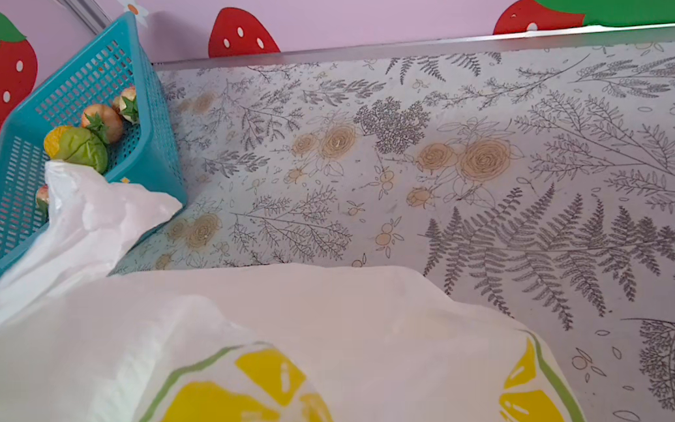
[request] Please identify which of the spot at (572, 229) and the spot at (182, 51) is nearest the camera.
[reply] the spot at (572, 229)
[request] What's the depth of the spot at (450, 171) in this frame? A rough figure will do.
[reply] 0.38 m
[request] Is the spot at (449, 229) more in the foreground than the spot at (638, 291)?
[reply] no
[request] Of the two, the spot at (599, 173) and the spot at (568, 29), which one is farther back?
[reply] the spot at (568, 29)
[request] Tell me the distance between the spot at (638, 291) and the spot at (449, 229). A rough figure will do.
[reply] 0.12 m
